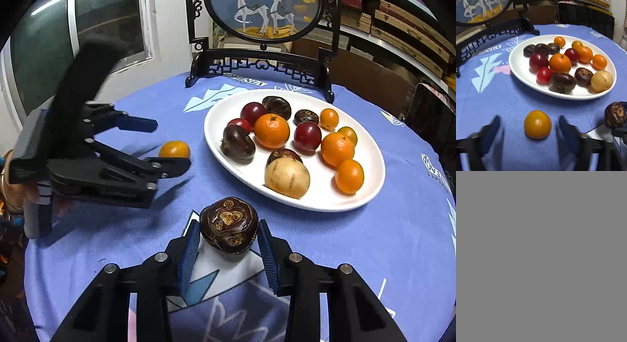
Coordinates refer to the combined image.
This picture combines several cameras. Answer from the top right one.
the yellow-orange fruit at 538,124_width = 1.4 inches.
